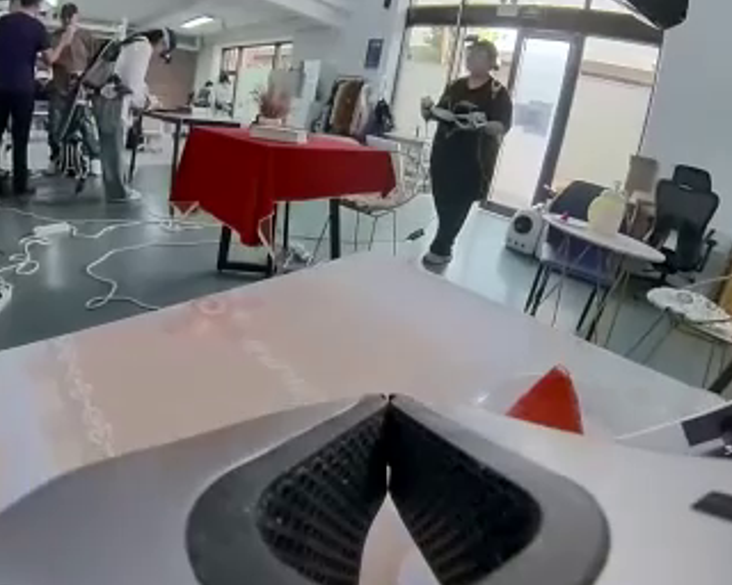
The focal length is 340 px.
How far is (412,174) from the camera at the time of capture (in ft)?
14.551

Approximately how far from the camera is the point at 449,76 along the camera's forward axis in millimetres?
3976

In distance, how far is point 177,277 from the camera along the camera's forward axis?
1632 millimetres

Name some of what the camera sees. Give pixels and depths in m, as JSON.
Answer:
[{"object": "red-draped stand", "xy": [277, 172], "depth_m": 1.150}]

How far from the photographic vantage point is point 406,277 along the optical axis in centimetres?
54.8

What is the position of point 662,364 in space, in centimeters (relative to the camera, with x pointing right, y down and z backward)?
(178.9, 51.7, -174.5)

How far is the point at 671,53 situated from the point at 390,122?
3437 mm

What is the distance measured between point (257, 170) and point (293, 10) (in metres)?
4.360

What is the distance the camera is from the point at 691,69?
2.144 m

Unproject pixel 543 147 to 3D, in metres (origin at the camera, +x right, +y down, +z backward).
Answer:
(2.138, -1.689, -3.604)

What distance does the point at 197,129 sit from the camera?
1.368 m

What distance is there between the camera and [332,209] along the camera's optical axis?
1.651 metres

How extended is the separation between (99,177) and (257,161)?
2.956 metres

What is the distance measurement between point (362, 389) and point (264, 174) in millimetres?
995

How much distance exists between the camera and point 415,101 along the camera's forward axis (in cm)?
440.9

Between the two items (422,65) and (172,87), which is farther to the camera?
(172,87)

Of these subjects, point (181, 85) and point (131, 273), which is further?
point (181, 85)

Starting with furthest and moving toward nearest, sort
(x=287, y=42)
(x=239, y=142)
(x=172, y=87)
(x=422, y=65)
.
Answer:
(x=172, y=87) → (x=287, y=42) → (x=422, y=65) → (x=239, y=142)
